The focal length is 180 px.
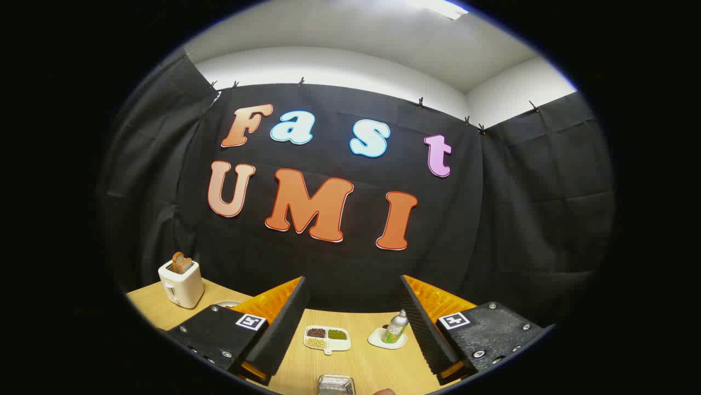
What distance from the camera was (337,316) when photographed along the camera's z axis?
24.12 inches

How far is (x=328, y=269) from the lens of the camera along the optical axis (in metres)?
0.715

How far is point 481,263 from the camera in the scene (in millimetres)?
761

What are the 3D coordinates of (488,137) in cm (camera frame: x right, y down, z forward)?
(83.1, -48.1, 81.3)

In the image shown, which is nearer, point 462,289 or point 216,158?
point 216,158

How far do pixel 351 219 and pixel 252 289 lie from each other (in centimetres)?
62.9

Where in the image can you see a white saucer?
(378, 339)

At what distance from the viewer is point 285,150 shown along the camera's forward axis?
70.7 cm

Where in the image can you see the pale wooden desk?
(361, 367)

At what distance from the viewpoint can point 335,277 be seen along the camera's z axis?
0.718 m

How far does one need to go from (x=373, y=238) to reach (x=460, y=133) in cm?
83.4

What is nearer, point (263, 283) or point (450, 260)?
point (263, 283)

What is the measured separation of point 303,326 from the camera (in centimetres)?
48.2

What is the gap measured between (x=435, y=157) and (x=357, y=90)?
0.563 meters

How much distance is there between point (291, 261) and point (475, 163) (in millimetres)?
1116

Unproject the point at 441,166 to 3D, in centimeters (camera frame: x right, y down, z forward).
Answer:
(42.8, -21.6, 79.6)

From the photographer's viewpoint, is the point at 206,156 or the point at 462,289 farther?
the point at 462,289

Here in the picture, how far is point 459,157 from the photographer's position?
82.0 cm

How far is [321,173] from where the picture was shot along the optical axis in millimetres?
722
